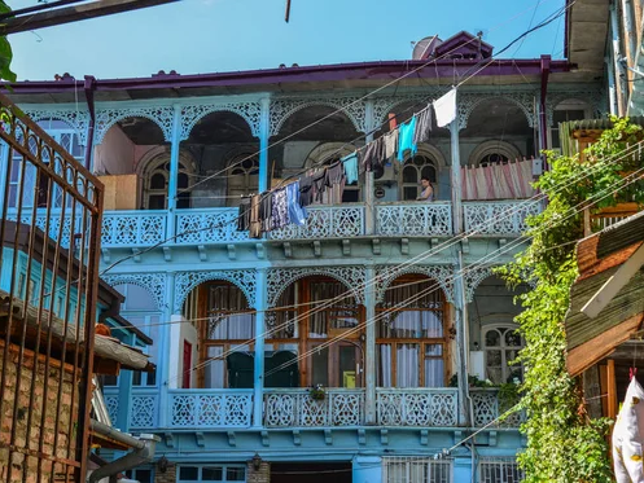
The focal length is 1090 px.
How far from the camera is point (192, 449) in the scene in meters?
21.1

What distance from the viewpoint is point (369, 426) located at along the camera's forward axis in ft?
67.7

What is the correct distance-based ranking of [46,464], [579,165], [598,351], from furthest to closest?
1. [579,165]
2. [598,351]
3. [46,464]

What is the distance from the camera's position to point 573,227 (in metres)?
12.9

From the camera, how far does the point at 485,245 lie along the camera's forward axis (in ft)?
69.9

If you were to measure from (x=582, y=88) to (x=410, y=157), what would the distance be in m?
4.06

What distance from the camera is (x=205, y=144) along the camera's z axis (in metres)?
24.9

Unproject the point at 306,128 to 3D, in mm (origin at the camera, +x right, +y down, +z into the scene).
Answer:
(-342, -2475, 23951)

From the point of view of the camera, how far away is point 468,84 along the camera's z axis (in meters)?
22.2

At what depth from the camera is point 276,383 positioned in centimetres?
2212

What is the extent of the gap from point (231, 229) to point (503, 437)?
6.65m

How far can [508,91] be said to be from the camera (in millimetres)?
22174

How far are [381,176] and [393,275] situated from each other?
3.09 metres

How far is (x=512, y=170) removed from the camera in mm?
22206

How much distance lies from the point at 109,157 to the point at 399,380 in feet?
25.7

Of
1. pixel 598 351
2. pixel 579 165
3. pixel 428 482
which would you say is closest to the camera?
pixel 598 351

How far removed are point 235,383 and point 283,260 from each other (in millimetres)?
2746

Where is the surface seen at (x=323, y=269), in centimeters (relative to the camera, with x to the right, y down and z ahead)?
(3, 57, 2164)

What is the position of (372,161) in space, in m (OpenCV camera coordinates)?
(0.86, -1.37, 18.62)

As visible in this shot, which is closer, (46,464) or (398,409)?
(46,464)

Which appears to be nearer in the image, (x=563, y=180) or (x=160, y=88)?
(x=563, y=180)

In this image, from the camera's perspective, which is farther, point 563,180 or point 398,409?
point 398,409

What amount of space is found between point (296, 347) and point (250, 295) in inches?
70.1
